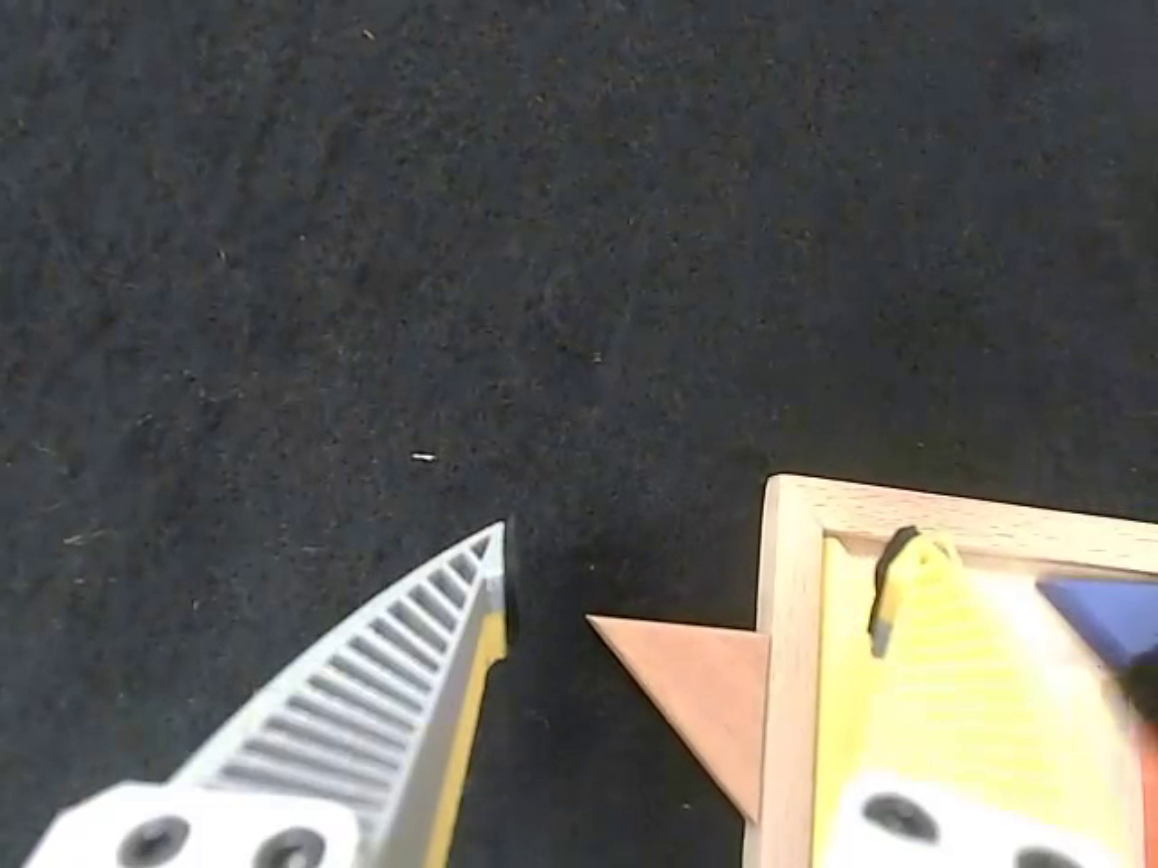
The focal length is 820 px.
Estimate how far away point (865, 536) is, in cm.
16.3
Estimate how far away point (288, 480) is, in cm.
15.6
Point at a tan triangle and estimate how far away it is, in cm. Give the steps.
Position in the image: (697, 680)
Endpoints: (668, 720), (770, 640)
Size in pixels = √((770 - 668)² + (720 - 640)²) = 130 px
Physical size ≈ 2.5 cm
Depth = focal length · physical size / size in pixels = 820 · 2.5 / 130 = 15.8 cm
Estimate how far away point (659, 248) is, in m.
0.176
